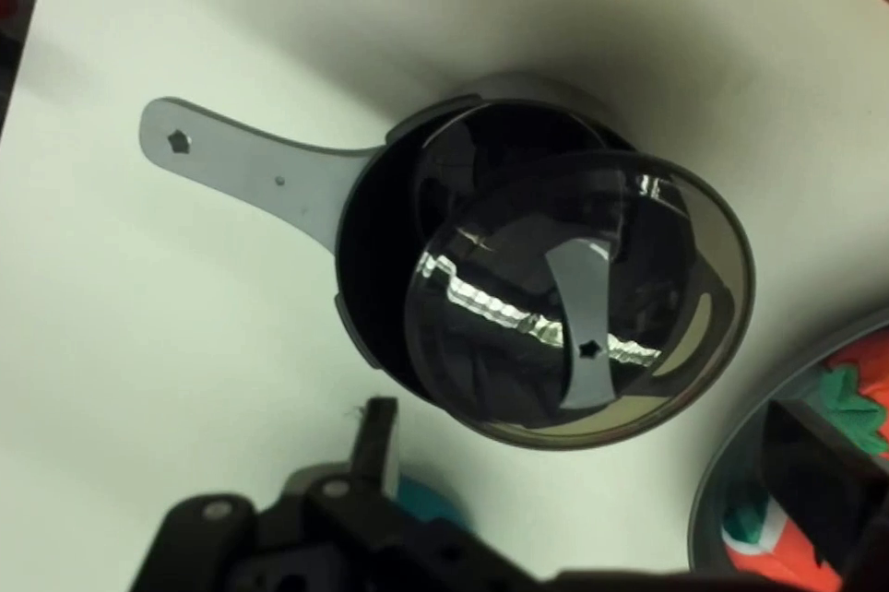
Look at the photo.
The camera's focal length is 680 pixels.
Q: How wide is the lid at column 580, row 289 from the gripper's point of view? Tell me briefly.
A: To fit around the lid at column 580, row 289, the fingers should spread 11.1 centimetres.
